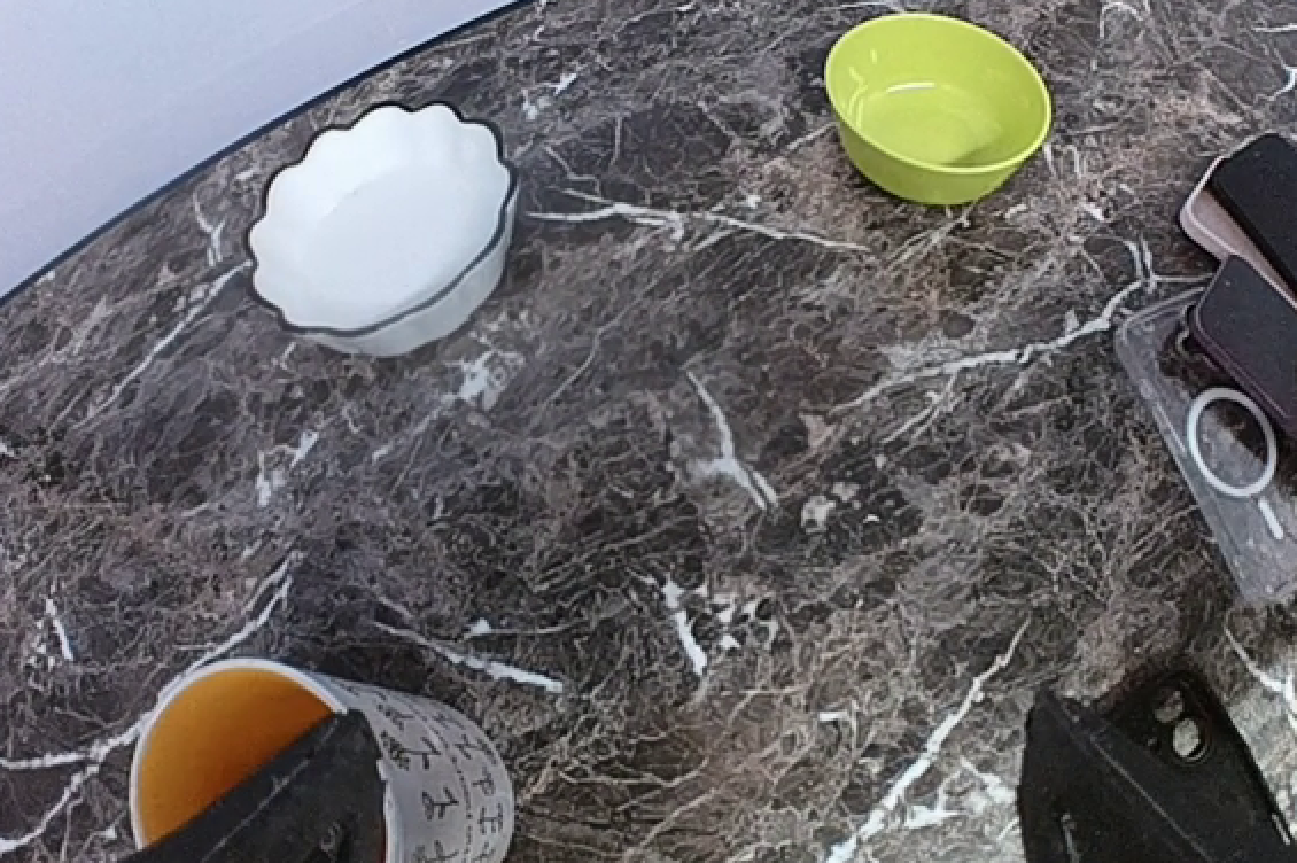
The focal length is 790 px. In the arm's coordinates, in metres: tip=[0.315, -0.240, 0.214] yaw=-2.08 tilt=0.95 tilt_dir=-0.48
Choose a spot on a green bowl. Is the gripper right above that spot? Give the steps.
Green bowl: at (940, 102)
Where the gripper would land: (721, 761)
Offset right in the picture ≈ 0.126 m
Offset up in the picture ≈ 0.311 m
Picture right, in the arm's axes = (cos(yaw), sin(yaw)) = (cos(-2.08), sin(-2.08)) = (-0.487, -0.873)
Picture up, in the arm's axes = (-sin(yaw), cos(yaw)) = (0.873, -0.487)
Move = offset right * picture right + offset up * picture up = 0.126 * (-0.487, -0.873) + 0.311 * (0.873, -0.487) = (0.210, -0.261) m
Target = tip + move = (0.315, -0.240) + (0.210, -0.261) = (0.525, -0.501) m
Length of the move = sqrt(0.210^2 + (-0.261)^2) = 0.335 m
Lined up (within 0.02 m)? 0.335 >= 0.02, so no
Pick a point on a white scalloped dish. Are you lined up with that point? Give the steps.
White scalloped dish: at (377, 239)
Where the gripper would land: (721, 761)
Offset right in the picture ≈ -0.170 m
Offset up in the picture ≈ 0.241 m
Picture right, in the arm's axes = (cos(yaw), sin(yaw)) = (cos(-2.08), sin(-2.08)) = (-0.487, -0.873)
Picture up, in the arm's axes = (-sin(yaw), cos(yaw)) = (0.873, -0.487)
Move = offset right * picture right + offset up * picture up = -0.170 * (-0.487, -0.873) + 0.241 * (0.873, -0.487) = (0.293, 0.031) m
Target = tip + move = (0.315, -0.240) + (0.293, 0.031) = (0.608, -0.209) m
Length of the move = sqrt(0.293^2 + 0.031^2) = 0.295 m
Lined up (within 0.02 m)? 0.295 >= 0.02, so no
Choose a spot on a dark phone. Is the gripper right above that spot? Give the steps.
Dark phone: at (1266, 187)
Where the gripper would land: (721, 761)
Offset right in the picture ≈ 0.320 m
Offset up in the picture ≈ 0.256 m
Picture right, in the arm's axes = (cos(yaw), sin(yaw)) = (cos(-2.08), sin(-2.08)) = (-0.487, -0.873)
Picture up, in the arm's axes = (-sin(yaw), cos(yaw)) = (0.873, -0.487)
Move = offset right * picture right + offset up * picture up = 0.320 * (-0.487, -0.873) + 0.256 * (0.873, -0.487) = (0.068, -0.404) m
Target = tip + move = (0.315, -0.240) + (0.068, -0.404) = (0.383, -0.644) m
Length of the move = sqrt(0.068^2 + (-0.404)^2) = 0.410 m
Lined up (within 0.02 m)? 0.410 >= 0.02, so no
